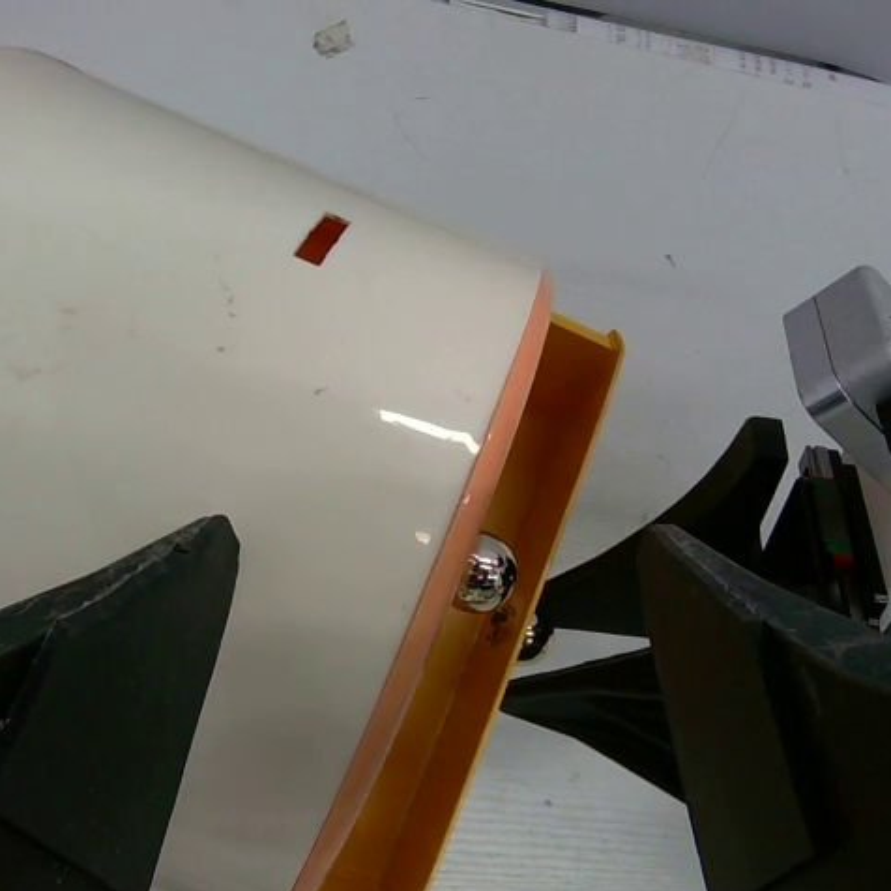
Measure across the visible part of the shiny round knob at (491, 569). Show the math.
True size ≈ 2.0 cm
Edge pixels: (478, 611), (500, 542)
Apparent size = √((500 − 478)² + (611 − 542)²) = 72 px
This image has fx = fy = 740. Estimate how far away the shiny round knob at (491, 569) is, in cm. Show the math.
Depth = focal length × true size / apparent size = 740 × 2.0 / 72 = 20.6 cm
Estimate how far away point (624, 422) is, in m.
0.454
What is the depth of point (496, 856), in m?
0.379
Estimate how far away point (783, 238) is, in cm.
51.5
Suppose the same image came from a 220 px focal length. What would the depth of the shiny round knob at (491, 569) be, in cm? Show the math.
Depth = focal length × true size / apparent size = 220 × 2.0 / 72 = 6.1 cm
